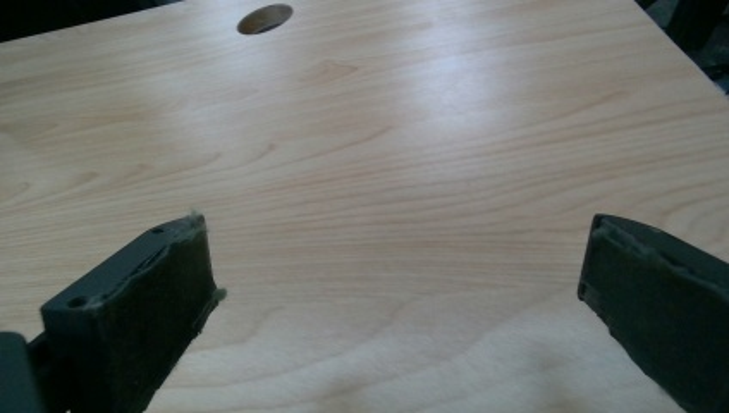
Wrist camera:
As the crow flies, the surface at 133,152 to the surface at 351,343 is 7.6 inches.
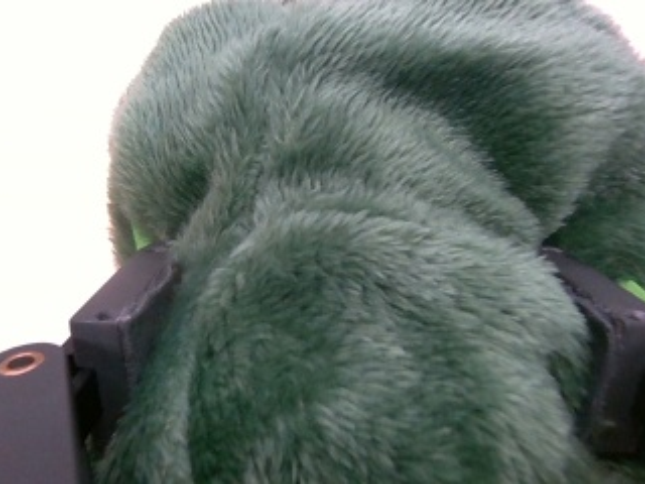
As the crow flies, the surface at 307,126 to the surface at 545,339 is 2.1 inches.
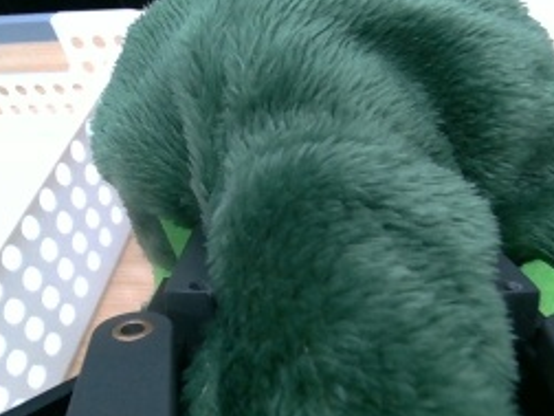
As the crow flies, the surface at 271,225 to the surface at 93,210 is 7.6 inches.
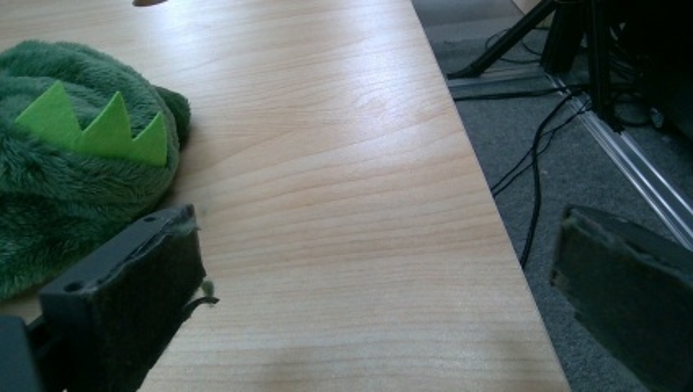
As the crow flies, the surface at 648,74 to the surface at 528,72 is 13.4 inches.
